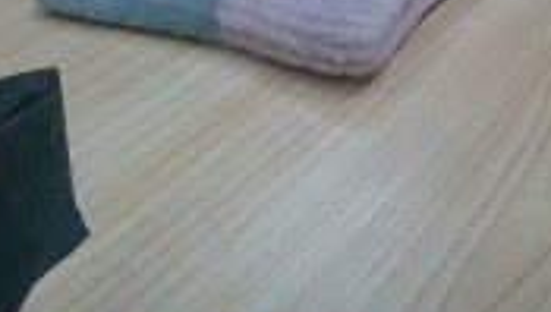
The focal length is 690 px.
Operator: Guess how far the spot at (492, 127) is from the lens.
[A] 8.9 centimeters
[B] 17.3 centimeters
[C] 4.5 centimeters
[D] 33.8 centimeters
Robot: [B] 17.3 centimeters
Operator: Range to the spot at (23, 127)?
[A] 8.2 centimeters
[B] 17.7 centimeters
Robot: [A] 8.2 centimeters
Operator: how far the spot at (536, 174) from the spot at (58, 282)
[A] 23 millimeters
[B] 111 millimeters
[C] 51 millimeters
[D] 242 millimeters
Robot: [B] 111 millimeters
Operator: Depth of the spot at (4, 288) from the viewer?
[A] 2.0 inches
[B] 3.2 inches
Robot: [B] 3.2 inches
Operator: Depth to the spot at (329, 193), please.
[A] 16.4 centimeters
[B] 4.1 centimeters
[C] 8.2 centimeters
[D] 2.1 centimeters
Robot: [A] 16.4 centimeters
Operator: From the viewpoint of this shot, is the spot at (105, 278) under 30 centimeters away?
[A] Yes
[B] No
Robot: [A] Yes
